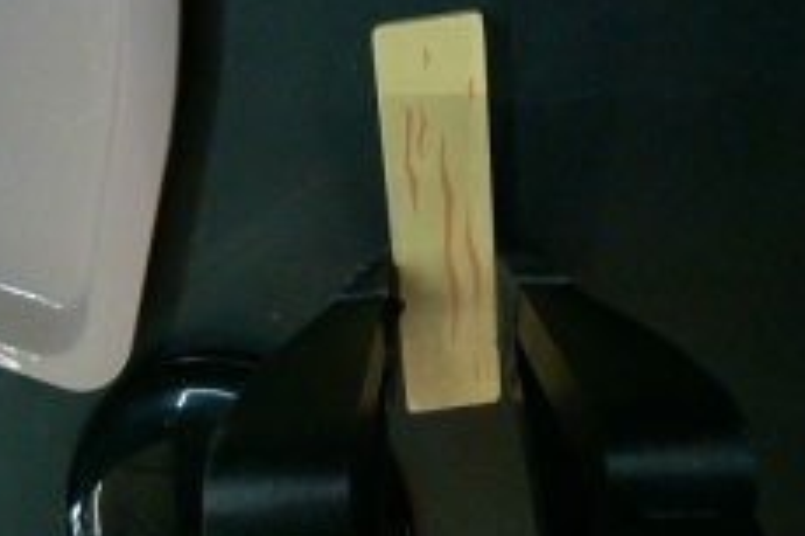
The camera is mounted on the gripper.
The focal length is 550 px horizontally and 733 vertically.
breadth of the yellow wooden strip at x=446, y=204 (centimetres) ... 2.3
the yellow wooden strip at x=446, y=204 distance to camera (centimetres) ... 12.4
